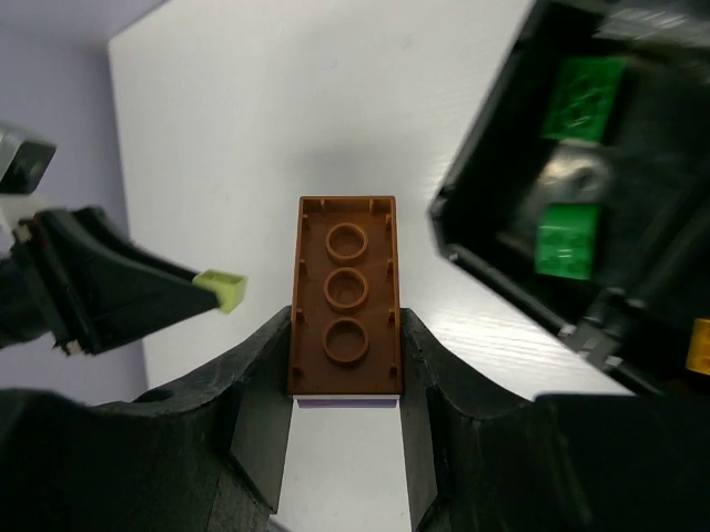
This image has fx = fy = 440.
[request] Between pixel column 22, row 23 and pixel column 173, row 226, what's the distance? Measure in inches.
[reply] 14.8 inches
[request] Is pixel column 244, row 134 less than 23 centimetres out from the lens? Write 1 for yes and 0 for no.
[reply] 0
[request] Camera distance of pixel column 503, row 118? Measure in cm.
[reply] 24.3 centimetres
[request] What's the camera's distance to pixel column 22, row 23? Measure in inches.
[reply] 25.3 inches
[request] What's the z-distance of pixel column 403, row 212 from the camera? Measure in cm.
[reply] 37.5 centimetres
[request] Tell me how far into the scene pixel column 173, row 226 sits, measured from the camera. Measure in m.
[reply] 0.642 metres
